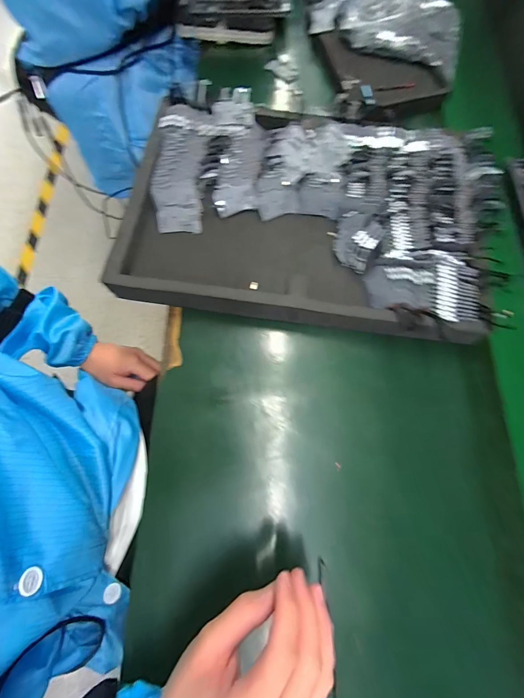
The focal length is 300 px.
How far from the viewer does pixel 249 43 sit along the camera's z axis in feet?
1.631

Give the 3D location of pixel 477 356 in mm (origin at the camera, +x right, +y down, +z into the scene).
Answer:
(247, 9, 343)

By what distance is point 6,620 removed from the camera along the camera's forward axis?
0.774ft

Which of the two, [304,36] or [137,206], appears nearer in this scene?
[137,206]

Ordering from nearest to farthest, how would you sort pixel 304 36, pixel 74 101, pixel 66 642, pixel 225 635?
pixel 225 635 → pixel 66 642 → pixel 304 36 → pixel 74 101

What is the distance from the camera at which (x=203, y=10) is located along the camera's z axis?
498 mm

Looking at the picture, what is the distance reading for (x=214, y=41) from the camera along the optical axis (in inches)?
19.63

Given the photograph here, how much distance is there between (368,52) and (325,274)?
42.3cm

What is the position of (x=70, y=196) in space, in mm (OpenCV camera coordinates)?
(-750, -600, 1173)

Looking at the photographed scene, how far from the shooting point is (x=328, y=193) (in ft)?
1.206

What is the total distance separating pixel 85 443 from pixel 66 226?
45.62 inches

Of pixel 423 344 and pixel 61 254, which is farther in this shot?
pixel 61 254

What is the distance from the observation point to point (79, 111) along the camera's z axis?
1.951 feet

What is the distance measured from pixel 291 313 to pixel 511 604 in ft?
1.202

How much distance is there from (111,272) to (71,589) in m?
0.320

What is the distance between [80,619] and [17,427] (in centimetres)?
25.9

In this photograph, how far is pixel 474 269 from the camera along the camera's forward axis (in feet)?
1.089

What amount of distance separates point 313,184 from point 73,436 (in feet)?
1.301

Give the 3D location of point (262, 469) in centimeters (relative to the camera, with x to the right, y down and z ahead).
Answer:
(0.0, 12.5, 31.1)

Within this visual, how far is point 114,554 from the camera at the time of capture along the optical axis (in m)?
0.375

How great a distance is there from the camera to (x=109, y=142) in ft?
2.129

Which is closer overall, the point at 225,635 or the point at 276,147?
the point at 225,635

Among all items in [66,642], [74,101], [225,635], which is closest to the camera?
[225,635]
